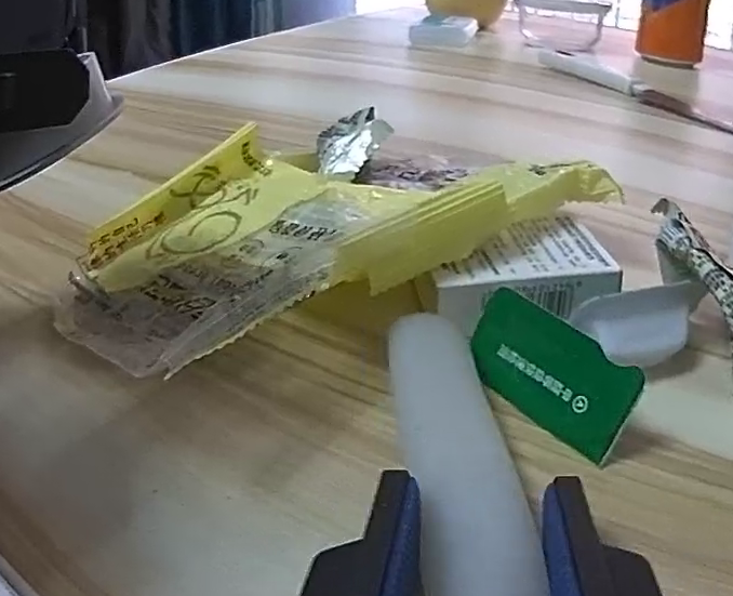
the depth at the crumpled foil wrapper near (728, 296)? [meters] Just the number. 0.148
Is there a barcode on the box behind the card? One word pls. Yes
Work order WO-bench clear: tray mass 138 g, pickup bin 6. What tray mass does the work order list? The work order lists a tray mass of 138 g.
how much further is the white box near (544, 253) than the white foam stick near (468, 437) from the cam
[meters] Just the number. 0.052
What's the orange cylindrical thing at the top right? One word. Can
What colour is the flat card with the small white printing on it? Dark green
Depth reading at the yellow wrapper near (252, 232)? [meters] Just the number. 0.202
